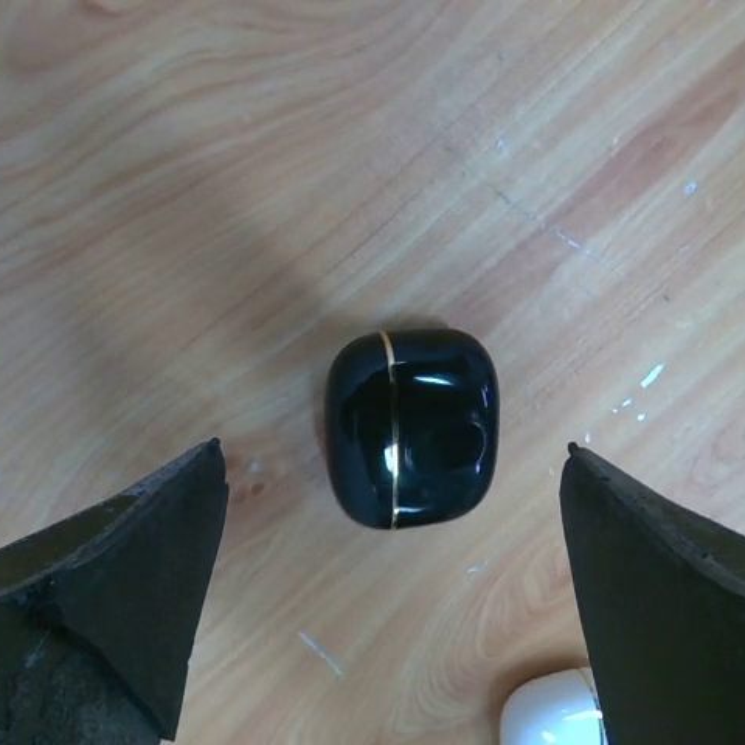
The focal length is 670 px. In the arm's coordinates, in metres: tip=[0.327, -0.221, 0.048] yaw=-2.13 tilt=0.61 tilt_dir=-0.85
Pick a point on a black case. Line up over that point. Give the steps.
Black case: at (412, 427)
Where the gripper would land: (385, 438)
Error right in the picture: about 0.006 m
Error up in the picture: about 0.003 m
Picture right, in the arm's axes = (cos(yaw), sin(yaw)) = (cos(-2.13), sin(-2.13)) = (-0.531, -0.848)
Picture up, in the arm's axes = (-sin(yaw), cos(yaw)) = (0.848, -0.531)
Move = error right * picture right + error up * picture up = 0.006 * (-0.531, -0.848) + 0.003 * (0.848, -0.531) = (-0.001, -0.007) m
Target = tip + move = (0.327, -0.221) + (-0.001, -0.007) = (0.326, -0.228) m
Length of the move = sqrt((-0.001)^2 + (-0.007)^2) = 0.007 m
Lined up already (within 0.02 m)? 0.007 < 0.02, so yes
